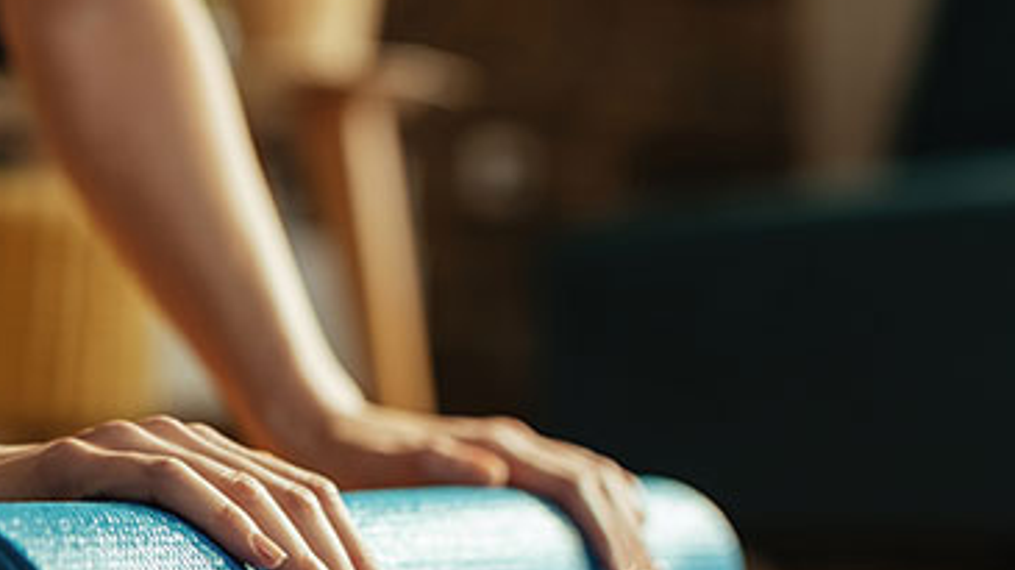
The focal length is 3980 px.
camera range to the terracotta plant pot @ (307,6) = 330 cm
